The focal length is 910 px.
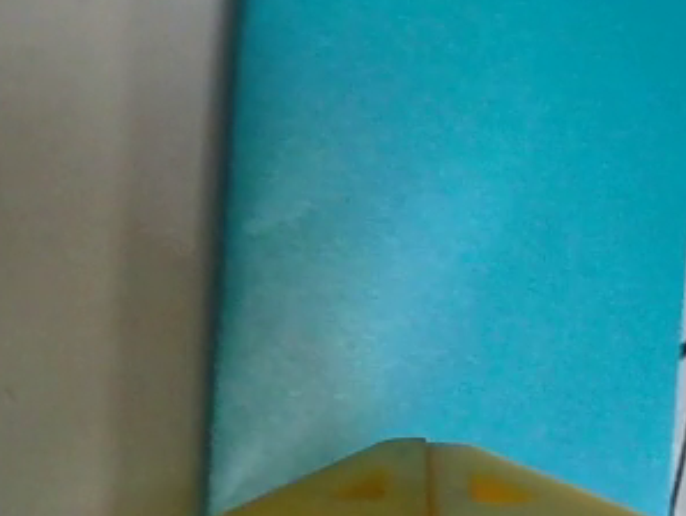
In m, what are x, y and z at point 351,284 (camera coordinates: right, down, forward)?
(0.001, 0.003, 0.095)

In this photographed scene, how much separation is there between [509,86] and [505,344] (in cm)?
3.5

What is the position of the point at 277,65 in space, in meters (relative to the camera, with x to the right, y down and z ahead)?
(-0.006, -0.017, 0.078)

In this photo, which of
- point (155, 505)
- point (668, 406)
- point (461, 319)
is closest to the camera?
point (155, 505)

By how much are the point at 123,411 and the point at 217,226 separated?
0.017m

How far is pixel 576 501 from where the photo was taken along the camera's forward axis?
0.079 m

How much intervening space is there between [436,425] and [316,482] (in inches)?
1.33

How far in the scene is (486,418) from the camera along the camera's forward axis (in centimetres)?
12.3

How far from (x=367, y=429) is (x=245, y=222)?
1.32 inches

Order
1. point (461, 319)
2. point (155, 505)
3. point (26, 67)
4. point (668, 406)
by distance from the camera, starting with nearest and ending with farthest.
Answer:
point (26, 67), point (155, 505), point (461, 319), point (668, 406)

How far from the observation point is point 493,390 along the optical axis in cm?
12.1

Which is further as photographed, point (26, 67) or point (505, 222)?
point (505, 222)

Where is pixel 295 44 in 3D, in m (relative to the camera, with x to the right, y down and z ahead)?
(-0.004, -0.019, 0.079)

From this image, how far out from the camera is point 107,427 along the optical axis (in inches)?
3.14

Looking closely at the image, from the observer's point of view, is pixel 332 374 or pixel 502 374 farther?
pixel 502 374

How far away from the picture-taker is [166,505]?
3.48 inches

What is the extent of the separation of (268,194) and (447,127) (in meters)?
0.025

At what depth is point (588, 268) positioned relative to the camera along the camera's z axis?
0.130m

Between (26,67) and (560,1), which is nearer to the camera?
(26,67)

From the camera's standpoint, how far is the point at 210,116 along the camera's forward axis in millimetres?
76

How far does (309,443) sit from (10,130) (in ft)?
0.159

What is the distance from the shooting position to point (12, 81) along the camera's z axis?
63 mm

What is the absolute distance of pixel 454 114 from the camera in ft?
0.320
